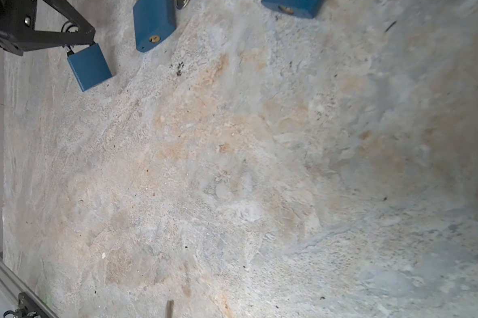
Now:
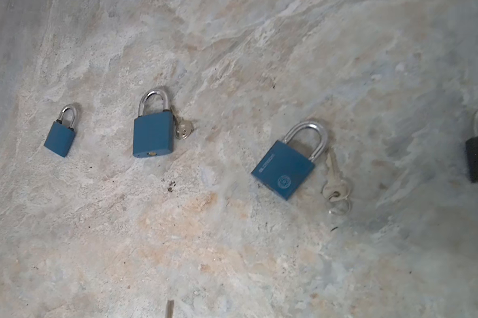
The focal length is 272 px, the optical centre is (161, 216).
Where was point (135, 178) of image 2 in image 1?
[146, 77]
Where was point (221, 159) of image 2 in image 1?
[228, 7]
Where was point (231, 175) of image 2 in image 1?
[242, 21]
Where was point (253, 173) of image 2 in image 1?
[264, 0]
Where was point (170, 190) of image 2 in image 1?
[179, 73]
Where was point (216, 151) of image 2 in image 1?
[222, 1]
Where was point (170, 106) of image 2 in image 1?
out of view
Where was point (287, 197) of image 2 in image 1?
[315, 13]
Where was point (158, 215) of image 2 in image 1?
[171, 108]
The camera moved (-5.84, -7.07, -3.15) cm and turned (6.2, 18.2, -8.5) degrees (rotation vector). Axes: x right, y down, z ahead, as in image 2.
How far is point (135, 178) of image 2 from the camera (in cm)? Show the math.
Match in image 1: (146, 77)
Lens distortion: small, but non-square pixels can throw off triangulation
Depth by eye ~ 31.0 cm
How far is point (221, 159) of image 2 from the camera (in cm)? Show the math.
Match in image 1: (228, 7)
Lens distortion: small, but non-square pixels can throw off triangulation
Depth by eye ~ 26.8 cm
